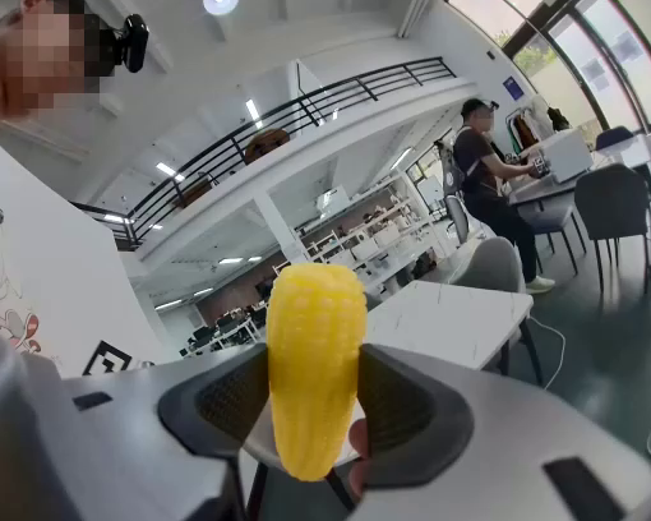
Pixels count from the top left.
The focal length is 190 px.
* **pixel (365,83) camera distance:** 2.828 m.
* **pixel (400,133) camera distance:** 3.890 m.
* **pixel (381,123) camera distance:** 2.699 m.
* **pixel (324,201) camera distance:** 2.966 m.
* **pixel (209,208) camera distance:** 2.594 m.
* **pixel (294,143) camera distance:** 2.556 m.
